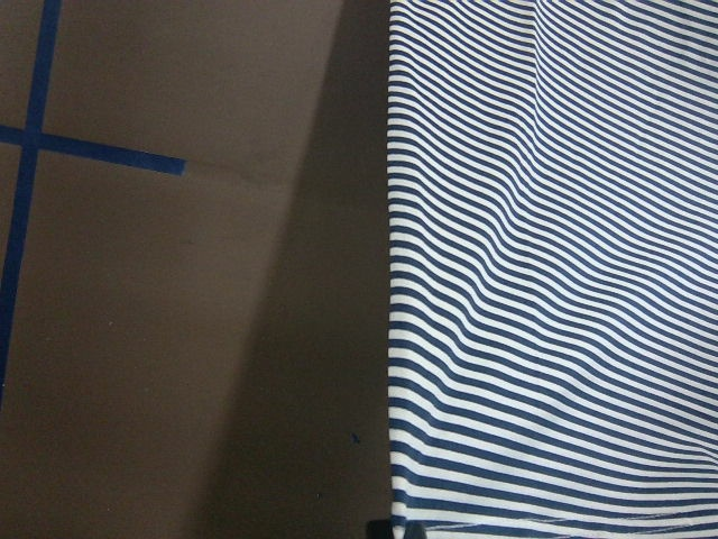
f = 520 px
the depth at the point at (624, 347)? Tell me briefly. Depth: 27.1 cm.
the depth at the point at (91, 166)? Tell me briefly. Depth: 31.5 cm.
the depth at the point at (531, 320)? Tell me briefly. Depth: 25.2 cm.
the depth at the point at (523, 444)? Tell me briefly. Depth: 22.6 cm.
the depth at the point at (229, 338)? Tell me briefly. Depth: 32.7 cm.
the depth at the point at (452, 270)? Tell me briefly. Depth: 23.1 cm.
